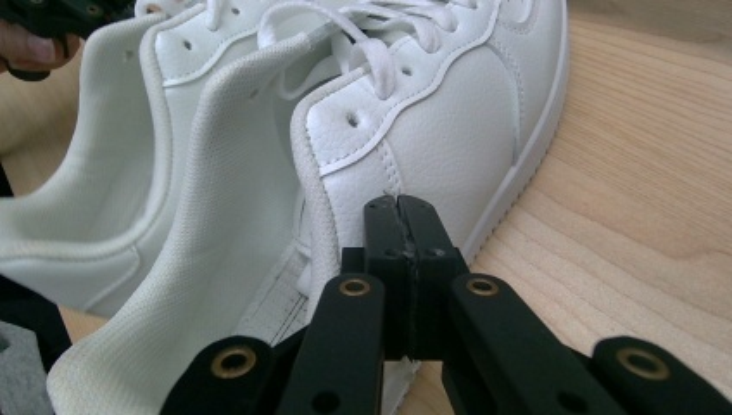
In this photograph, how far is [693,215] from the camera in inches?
6.04

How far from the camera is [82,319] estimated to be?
0.750 feet

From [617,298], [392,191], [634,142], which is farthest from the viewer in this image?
[634,142]

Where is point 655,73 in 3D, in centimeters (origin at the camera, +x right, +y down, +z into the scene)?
(14.2, -6.5, 18.2)

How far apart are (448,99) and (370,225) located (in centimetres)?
7.0

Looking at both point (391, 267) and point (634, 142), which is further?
point (634, 142)

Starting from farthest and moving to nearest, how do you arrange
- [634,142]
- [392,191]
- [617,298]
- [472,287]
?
[634,142] → [617,298] → [392,191] → [472,287]

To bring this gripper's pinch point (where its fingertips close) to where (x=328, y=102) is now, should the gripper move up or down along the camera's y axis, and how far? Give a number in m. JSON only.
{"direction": "up", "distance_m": 0.041}

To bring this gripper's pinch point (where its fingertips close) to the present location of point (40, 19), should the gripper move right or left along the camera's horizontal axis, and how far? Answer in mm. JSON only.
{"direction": "left", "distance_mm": 176}

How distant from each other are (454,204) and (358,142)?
0.140 ft

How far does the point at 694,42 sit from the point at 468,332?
212mm

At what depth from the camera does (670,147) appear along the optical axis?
6.56 inches

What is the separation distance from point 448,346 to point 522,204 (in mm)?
119

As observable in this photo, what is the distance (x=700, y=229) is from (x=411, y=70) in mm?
133

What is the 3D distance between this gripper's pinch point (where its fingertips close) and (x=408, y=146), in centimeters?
3.1

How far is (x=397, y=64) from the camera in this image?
0.145m

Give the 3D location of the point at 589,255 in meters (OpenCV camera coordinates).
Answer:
(0.096, 0.021, 0.159)

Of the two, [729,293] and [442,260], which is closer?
[442,260]

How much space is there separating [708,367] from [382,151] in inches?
5.49

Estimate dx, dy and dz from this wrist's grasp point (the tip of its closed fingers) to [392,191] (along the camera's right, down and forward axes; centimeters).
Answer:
(0.0, -1.2, 0.8)

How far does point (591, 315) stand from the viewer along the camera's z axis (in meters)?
0.150

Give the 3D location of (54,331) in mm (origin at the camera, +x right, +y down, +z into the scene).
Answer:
(-209, 83, 250)

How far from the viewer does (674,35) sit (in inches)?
7.37

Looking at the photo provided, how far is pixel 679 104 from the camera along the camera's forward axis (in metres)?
0.173

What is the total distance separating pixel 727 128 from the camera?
163 mm

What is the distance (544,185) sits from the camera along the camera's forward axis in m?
0.177

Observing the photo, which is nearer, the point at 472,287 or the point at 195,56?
the point at 472,287
